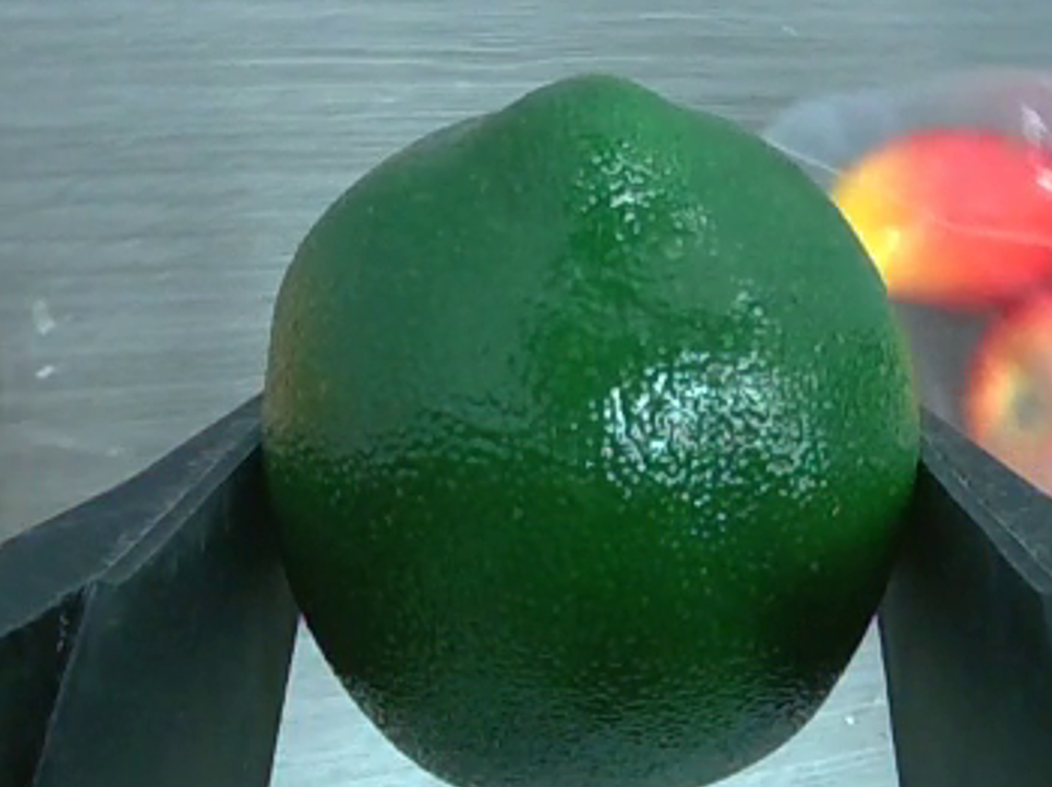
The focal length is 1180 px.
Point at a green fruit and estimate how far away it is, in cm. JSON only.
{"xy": [590, 434], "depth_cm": 10.0}
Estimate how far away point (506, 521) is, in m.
0.10
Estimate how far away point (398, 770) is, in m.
0.37
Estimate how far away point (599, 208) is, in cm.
10.5
